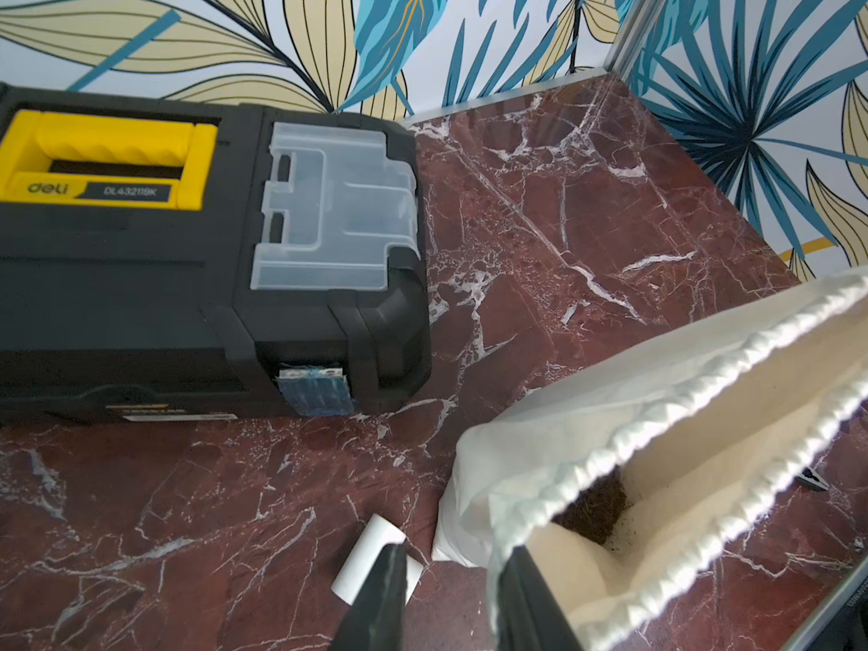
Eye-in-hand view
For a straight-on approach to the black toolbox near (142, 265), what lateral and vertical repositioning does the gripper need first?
178 millimetres to the left; 24 millimetres up

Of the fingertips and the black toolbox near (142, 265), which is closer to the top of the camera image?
the black toolbox near (142, 265)

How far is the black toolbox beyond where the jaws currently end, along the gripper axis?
~153 millimetres

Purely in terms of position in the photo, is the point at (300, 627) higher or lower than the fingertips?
lower

